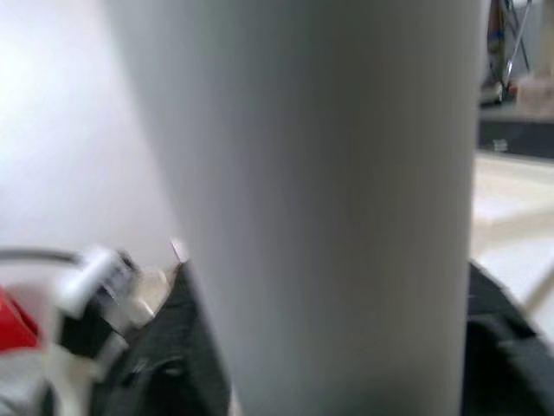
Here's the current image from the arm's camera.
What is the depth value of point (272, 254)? about 56 mm
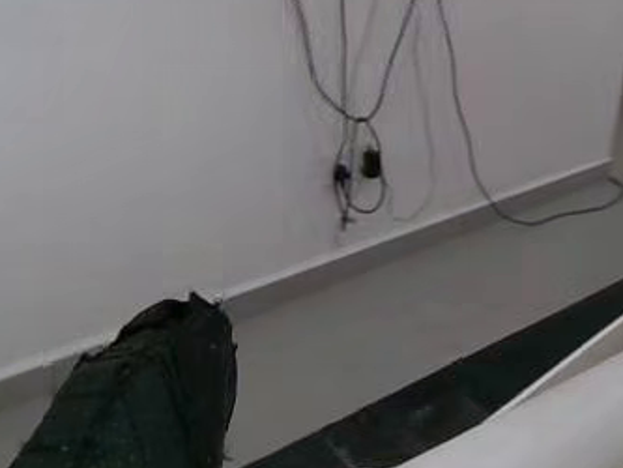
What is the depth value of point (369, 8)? about 1364 mm
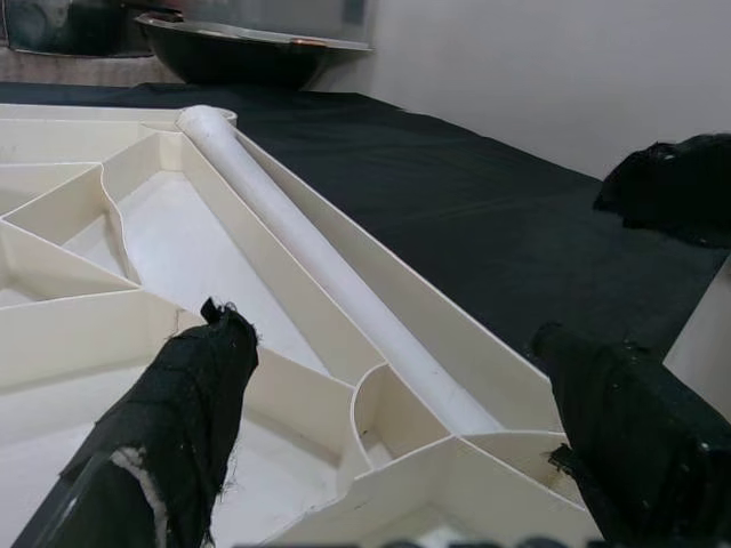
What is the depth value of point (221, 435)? about 80 mm
